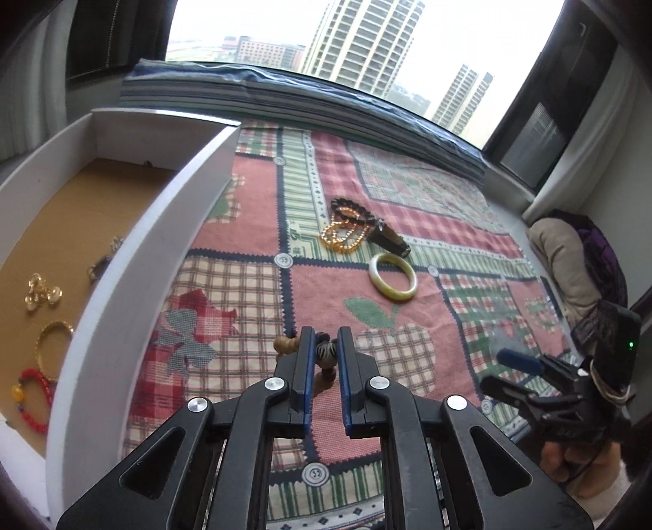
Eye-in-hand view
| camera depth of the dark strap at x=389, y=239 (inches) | 14.3 |
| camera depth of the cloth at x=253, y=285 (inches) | 10.5 |
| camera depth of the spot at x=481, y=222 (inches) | 24.4 |
